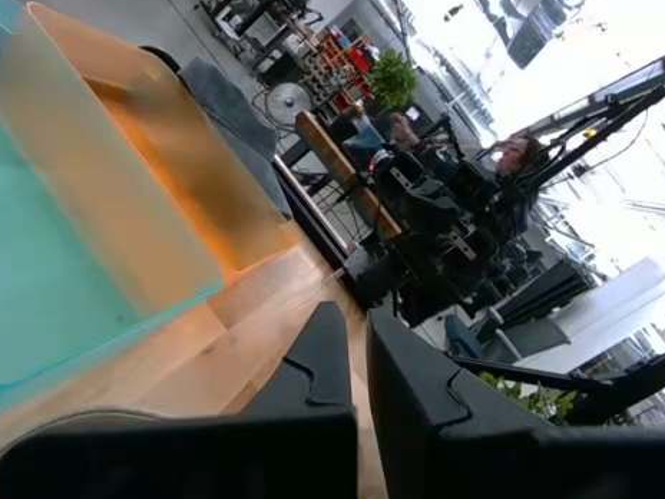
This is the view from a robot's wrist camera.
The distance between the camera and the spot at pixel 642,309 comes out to 3594 mm.
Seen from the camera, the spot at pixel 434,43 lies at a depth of 4303 mm.
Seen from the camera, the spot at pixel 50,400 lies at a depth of 237 mm.
